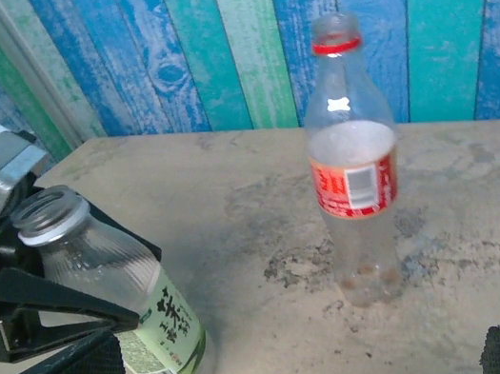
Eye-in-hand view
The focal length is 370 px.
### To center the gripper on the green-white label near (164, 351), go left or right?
left

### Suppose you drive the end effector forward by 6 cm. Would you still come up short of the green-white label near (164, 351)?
yes

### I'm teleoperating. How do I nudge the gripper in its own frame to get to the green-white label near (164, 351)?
left by 10.0 cm, down by 13.8 cm, forward by 12.6 cm

